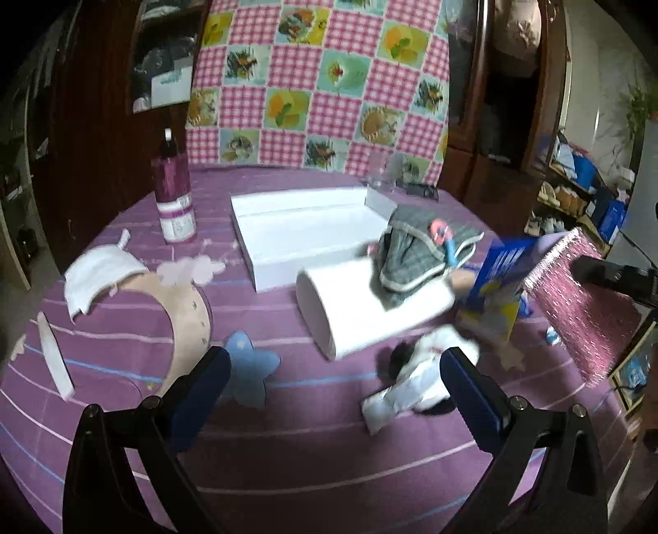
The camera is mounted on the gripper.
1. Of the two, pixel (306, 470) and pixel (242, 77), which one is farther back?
Pixel (242, 77)
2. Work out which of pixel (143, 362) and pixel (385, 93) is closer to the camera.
Pixel (143, 362)
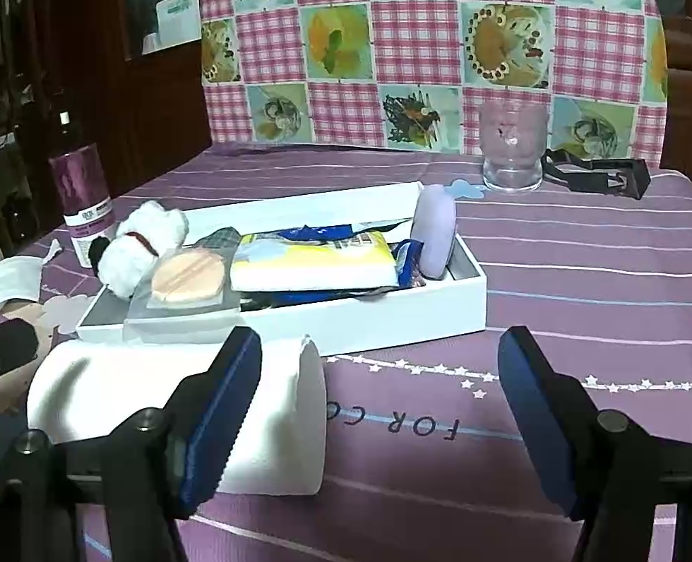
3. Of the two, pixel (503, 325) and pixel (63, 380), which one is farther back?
Pixel (503, 325)
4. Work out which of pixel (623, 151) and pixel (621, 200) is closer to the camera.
Pixel (621, 200)
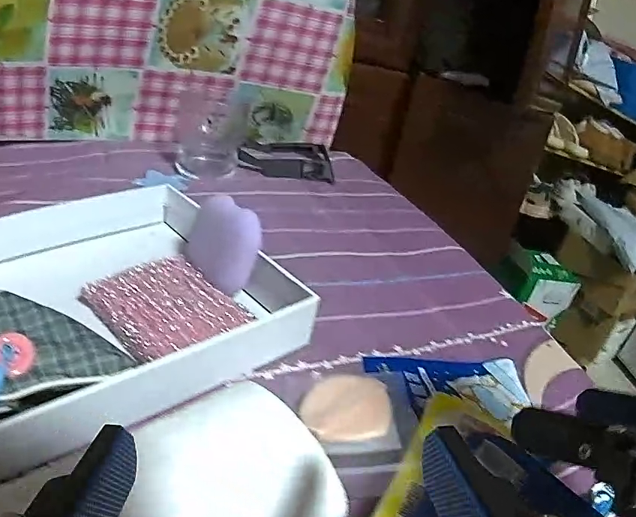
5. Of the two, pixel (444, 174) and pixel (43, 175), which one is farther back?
Pixel (444, 174)
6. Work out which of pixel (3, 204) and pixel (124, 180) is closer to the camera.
Pixel (3, 204)
